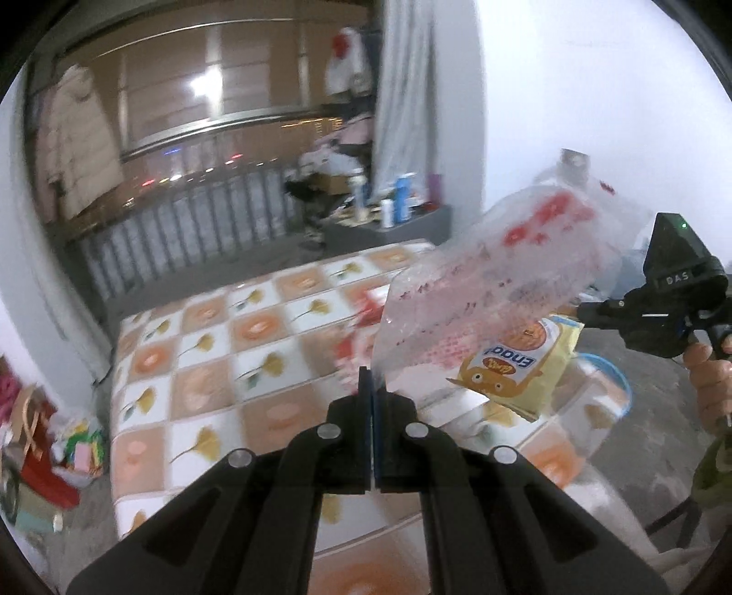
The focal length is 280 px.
Question: farther from camera: the surface at (443, 235) than the surface at (417, 435)?
Answer: Yep

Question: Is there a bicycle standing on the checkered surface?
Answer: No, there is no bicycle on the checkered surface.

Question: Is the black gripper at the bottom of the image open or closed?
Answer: The gripper appears to be closed, with its two fingers together.

Question: The surface at (445, 124) vs the spot at (238, 366): how much deeper into the scene is the first? Measure in centimeters. Just the number.
Answer: 85

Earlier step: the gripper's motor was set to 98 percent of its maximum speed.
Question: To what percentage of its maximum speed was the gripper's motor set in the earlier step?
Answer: The gripper's motor was set to 98 percent of its maximum speed.

Question: I want to know how far the surface at (344, 177) is from the camera. Measure in centimeters. Just the number.
Answer: 153

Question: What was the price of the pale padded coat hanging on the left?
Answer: The photo cannot tell this.

